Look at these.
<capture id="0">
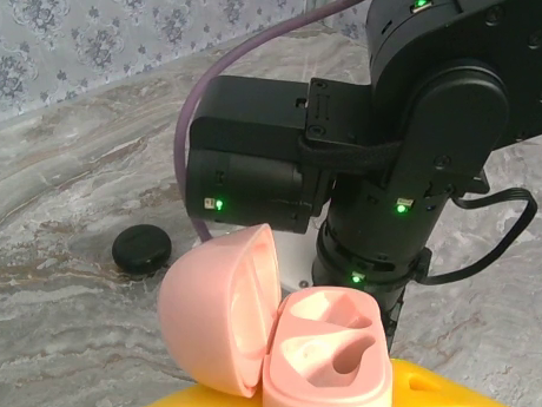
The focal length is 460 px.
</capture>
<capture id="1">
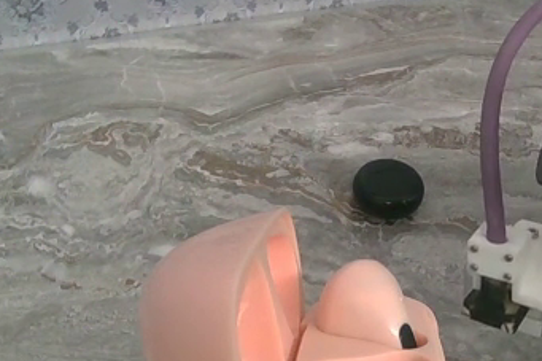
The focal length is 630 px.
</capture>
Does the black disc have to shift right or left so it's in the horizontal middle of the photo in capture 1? Left
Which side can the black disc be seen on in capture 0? Left
